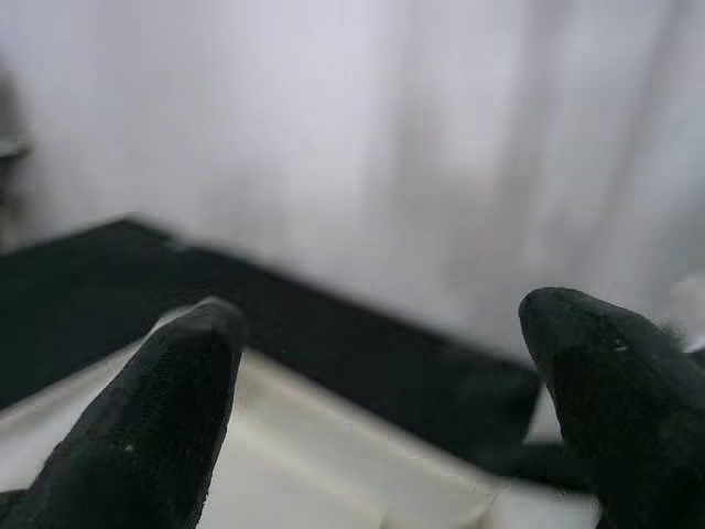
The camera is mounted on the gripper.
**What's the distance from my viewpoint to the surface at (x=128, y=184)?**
Approx. 84.8 centimeters

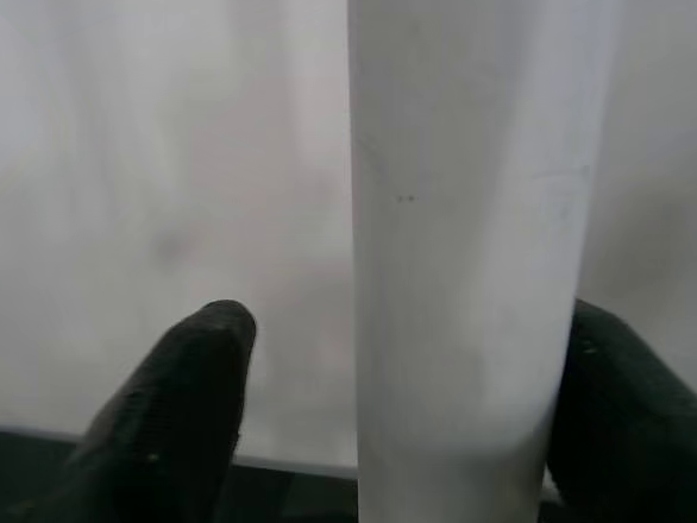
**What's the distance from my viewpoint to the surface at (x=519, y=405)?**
Approx. 6.8 centimeters

